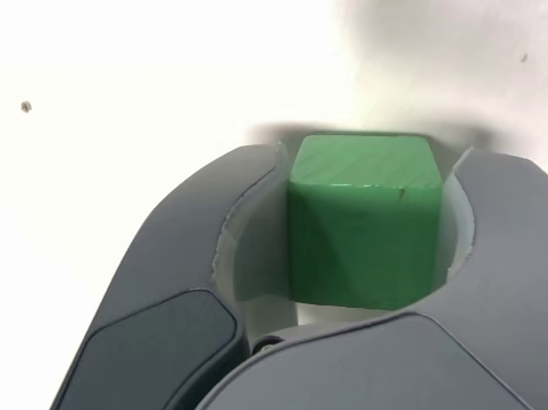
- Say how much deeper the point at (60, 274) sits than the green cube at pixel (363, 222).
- 0.103 m.
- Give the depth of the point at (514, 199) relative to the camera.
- 0.081 m.
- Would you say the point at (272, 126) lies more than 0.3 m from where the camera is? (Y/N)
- N.
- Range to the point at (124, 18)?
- 0.153 m.
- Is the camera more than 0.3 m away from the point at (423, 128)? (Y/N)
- N.
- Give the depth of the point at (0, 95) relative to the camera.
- 0.178 m.
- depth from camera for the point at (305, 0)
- 0.139 m.
